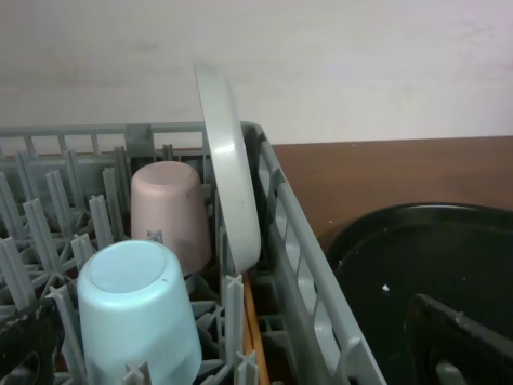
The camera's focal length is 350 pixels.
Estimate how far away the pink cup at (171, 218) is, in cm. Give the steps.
Physical size ≈ 6.4 cm
Edge pixels: (131, 223), (206, 214)
Size in pixels = √((206 - 131)² + (223 - 214)²) = 76 px
Distance from the camera = focal length · physical size / size in pixels = 350 · 6.4 / 76 = 29.5 cm
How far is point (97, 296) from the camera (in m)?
0.182
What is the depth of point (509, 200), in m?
0.487
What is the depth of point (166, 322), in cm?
18.9
